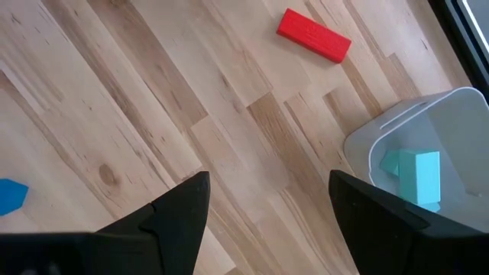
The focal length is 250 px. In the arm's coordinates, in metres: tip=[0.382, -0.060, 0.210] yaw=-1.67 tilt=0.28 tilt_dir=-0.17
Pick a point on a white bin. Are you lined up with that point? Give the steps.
White bin: at (461, 141)
Spot straight below the gripper: (254, 139)
Error right in the picture ≈ 0.265 m
Error up in the picture ≈ 0.000 m
Picture right, in the arm's axes = (cos(yaw), sin(yaw)) = (cos(-1.67), sin(-1.67)) = (-0.099, -0.995)
Picture up, in the arm's axes = (-sin(yaw), cos(yaw)) = (0.995, -0.099)
Move = error right · picture right + error up · picture up = 0.265 · (-0.099, -0.995) + 0.000 · (0.995, -0.099) = (-0.026, -0.264) m
Goal = tip + move = (0.382, -0.060) + (-0.026, -0.264) = (0.356, -0.324) m
Length of the move = √((-0.026)² + (-0.264)²) = 0.265 m
Lined up (within 0.02 m)? 0.265 ≥ 0.02, so no
